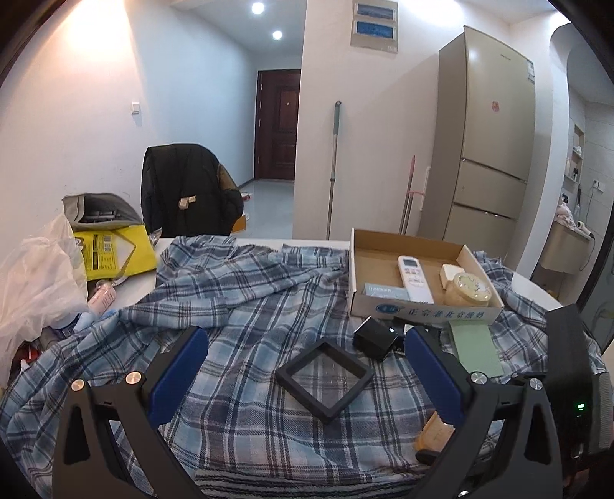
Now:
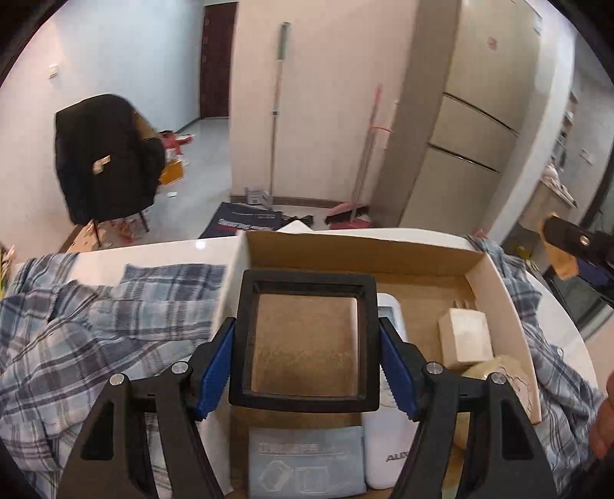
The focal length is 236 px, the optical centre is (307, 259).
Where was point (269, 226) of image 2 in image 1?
hidden
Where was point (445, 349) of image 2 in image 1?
[442, 281]
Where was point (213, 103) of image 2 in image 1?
[267, 166]
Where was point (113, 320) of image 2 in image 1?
[285, 259]
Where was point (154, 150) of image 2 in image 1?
[234, 199]
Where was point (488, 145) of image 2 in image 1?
[501, 197]
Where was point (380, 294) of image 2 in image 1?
[410, 257]
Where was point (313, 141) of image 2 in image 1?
[362, 205]
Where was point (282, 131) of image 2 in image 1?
[337, 196]
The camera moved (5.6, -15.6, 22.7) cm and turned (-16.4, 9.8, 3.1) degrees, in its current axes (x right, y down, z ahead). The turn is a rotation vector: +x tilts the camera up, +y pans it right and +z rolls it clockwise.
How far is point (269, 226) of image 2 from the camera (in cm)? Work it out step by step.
Same point in image 1: hidden, so can't triangulate
Estimated depth ~ 136.7 cm
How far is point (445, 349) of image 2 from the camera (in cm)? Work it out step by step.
Same point in image 1: (442, 281)
Lens distortion: too large to triangulate
Estimated depth ~ 16.0 cm
